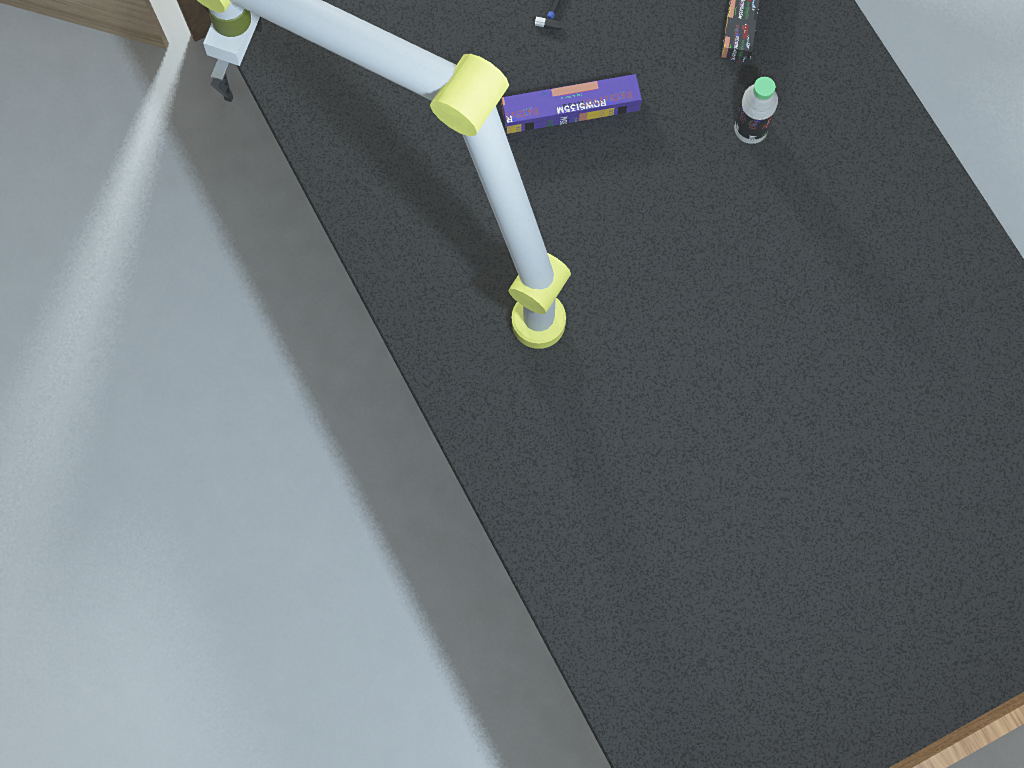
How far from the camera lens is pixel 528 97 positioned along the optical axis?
243.7 cm

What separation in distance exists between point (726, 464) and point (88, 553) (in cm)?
131.7

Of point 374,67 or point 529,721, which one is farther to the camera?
point 529,721

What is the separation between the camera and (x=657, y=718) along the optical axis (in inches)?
87.92

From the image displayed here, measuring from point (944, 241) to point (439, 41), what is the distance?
2.710ft

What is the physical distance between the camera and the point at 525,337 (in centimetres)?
234.4

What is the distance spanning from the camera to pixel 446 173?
244.8 centimetres

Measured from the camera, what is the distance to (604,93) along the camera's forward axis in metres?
2.437

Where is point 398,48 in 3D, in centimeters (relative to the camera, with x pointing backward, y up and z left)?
(-175.9, 36.5, 12.3)

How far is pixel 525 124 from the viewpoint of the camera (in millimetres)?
2443

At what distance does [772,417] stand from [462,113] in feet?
2.727

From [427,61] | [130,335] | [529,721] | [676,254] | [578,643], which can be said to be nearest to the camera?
[427,61]

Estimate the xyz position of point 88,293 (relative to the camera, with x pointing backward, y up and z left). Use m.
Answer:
(-3.158, 0.177, 0.826)

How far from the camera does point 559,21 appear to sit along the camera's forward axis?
2.501 metres

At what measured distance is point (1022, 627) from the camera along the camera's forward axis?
226.2 cm

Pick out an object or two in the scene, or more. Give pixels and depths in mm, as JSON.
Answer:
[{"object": "plug", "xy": [548, 23], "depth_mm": 2499}]

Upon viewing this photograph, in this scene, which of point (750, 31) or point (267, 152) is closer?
point (750, 31)

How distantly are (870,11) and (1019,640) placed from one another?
153.2 cm
